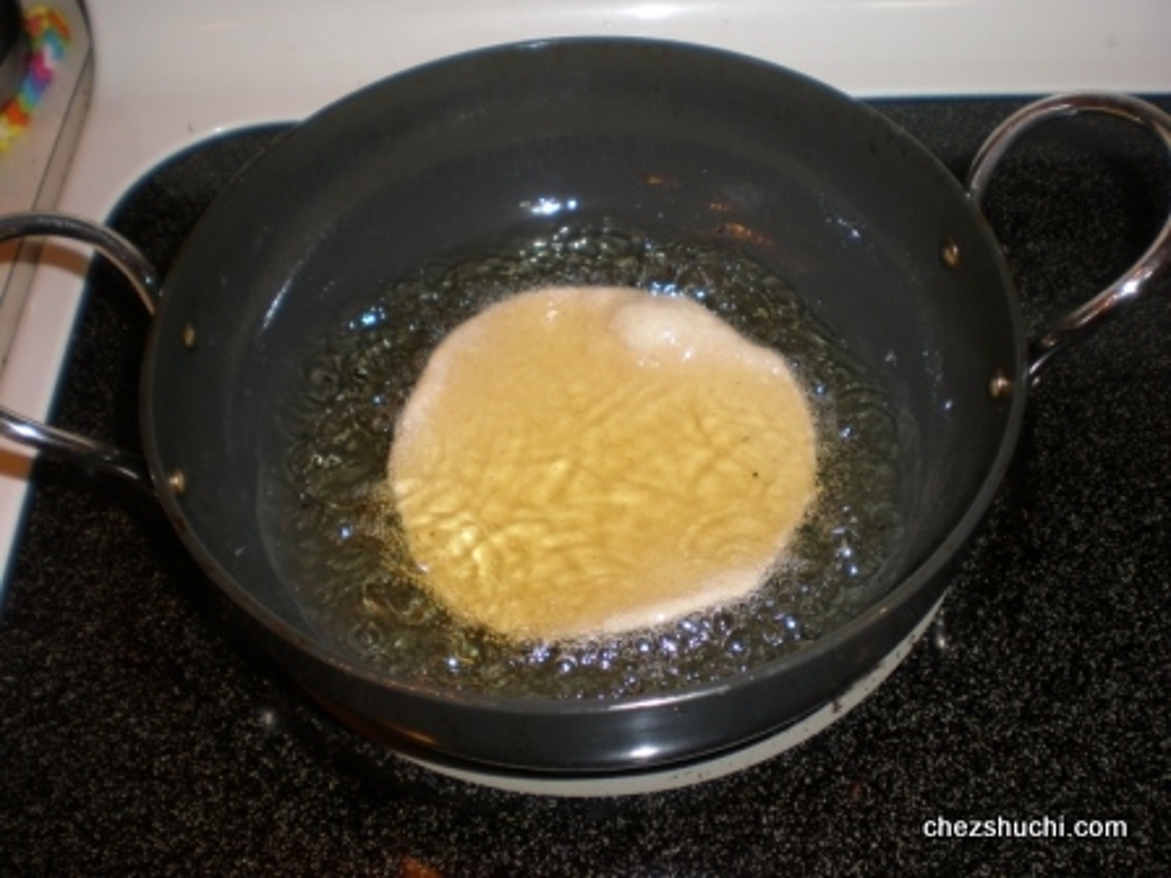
Q: The spot at 884,437 is how far from the golden brown dough at 599,461?
A: 88 millimetres.
Q: The spot at 1039,435 is how far from the spot at 262,105?
A: 294 millimetres.
Q: Pick the farther one: the spot at 262,105 or the spot at 424,599.
A: The spot at 262,105.
Q: How far off is the golden brown dough from whoever took this picture?
A: 618 millimetres.
Q: How far does the spot at 1039,435 lie from the point of view of this shot?
A: 611 millimetres.
Q: What distance is the spot at 884,437 from the camera at?
A: 615 millimetres.
